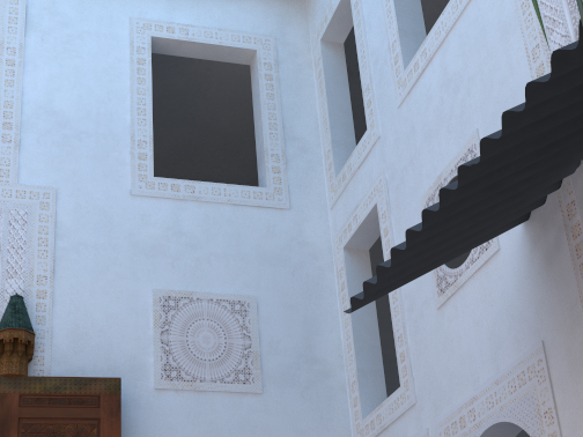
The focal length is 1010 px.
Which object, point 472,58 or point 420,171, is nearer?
point 472,58

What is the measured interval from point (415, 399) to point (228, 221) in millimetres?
1610

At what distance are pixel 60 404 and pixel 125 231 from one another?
1.07 m

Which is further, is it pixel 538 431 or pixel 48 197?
pixel 48 197

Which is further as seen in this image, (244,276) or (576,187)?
(244,276)

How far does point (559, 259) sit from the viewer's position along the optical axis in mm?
3517

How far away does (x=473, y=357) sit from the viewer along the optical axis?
158 inches

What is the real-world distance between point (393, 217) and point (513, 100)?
1.12 metres

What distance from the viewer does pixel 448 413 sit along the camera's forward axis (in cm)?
415

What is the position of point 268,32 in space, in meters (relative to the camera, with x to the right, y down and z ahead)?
(-0.14, -1.13, 6.33)

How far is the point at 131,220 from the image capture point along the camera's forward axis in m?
5.37

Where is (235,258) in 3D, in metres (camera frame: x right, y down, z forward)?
(-0.30, 0.22, 5.45)

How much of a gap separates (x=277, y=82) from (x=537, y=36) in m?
2.54

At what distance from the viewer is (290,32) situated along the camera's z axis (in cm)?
639

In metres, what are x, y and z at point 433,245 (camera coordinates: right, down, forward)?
(0.44, 0.09, 3.23)

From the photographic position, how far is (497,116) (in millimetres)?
4033

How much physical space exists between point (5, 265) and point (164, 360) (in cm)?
93

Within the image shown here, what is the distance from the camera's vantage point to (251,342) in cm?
522

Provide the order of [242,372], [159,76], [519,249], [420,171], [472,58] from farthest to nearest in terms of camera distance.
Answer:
[159,76] → [242,372] → [420,171] → [472,58] → [519,249]

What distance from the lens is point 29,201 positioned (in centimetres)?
523

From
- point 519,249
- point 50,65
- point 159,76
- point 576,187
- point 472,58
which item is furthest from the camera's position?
point 159,76

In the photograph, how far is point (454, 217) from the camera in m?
3.03

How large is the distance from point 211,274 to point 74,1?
74.6 inches
